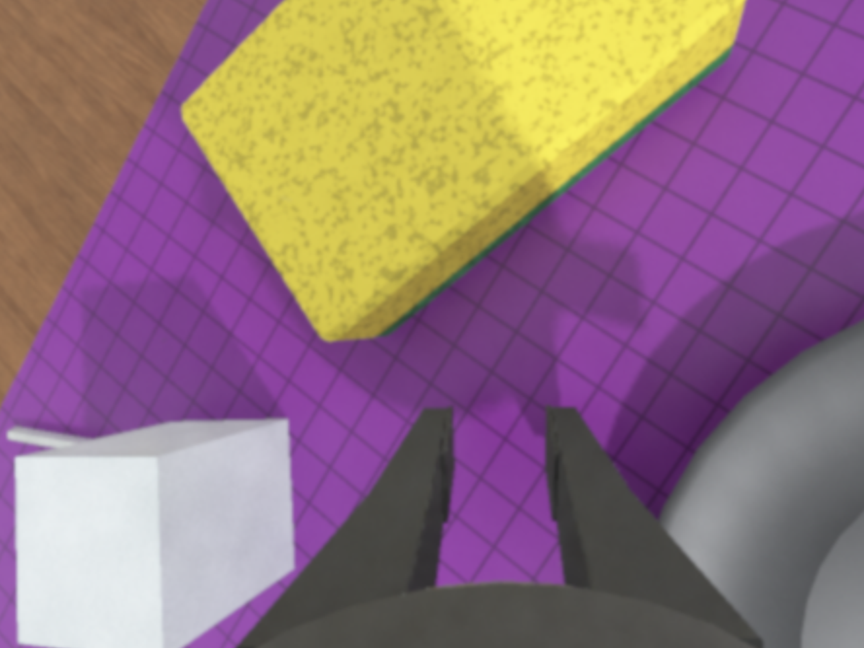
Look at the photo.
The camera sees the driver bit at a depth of 6.8 inches.
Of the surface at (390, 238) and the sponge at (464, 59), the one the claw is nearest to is the surface at (390, 238).
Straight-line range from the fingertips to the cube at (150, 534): 3.0 inches.
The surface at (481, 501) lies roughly 1.0 inches from the fingertips.
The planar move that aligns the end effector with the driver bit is 5.8 inches left and 1.1 inches down.
